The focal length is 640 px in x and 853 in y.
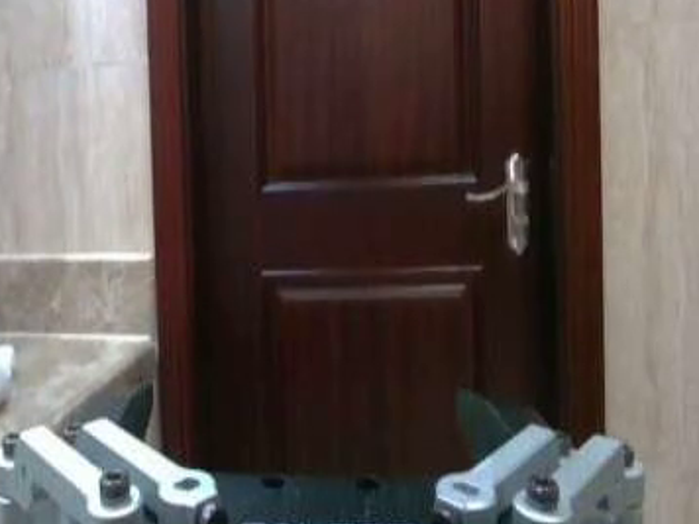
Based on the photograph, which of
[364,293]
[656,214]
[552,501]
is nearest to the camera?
[552,501]

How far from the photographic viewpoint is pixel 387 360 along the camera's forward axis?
1358 mm

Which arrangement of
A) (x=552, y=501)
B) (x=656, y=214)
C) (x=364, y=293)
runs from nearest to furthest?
(x=552, y=501) < (x=656, y=214) < (x=364, y=293)

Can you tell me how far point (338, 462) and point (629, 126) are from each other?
741 mm

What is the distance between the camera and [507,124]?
4.299 feet

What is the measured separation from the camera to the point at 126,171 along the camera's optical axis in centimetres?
123.8

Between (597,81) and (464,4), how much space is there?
0.277 metres

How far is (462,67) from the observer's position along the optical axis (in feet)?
4.278

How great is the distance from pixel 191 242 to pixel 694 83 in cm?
94.0

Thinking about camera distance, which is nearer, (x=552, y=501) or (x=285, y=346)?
(x=552, y=501)

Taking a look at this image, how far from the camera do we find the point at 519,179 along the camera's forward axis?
1.306 metres

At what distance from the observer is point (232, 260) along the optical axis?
1.344 meters

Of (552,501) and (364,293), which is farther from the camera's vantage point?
(364,293)

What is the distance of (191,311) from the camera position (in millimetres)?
1248

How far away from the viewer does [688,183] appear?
1.213 metres

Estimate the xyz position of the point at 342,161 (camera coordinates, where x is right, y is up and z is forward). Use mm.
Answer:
(-18, 156, 1326)

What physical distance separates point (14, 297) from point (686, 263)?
4.169ft

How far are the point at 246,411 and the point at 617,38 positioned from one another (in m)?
0.900

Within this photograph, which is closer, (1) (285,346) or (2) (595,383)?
(2) (595,383)

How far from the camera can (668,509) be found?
1.260 metres

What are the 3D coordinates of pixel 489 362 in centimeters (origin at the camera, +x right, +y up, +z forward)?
(27.5, -14.7, 135.0)

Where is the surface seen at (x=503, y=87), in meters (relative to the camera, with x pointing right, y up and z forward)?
(0.300, 0.262, 1.304)

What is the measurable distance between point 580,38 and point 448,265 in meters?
0.402
